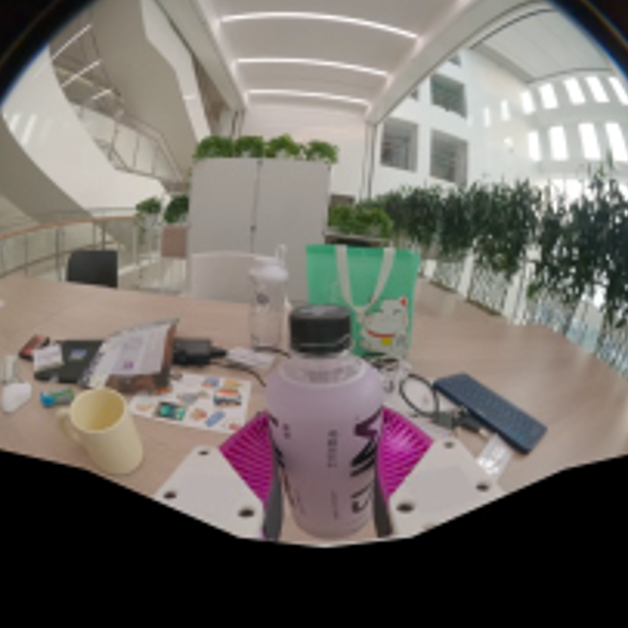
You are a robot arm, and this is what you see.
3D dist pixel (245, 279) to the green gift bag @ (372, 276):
59.2 cm
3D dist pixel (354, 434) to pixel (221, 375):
46.9 cm
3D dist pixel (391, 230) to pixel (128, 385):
302.4 cm
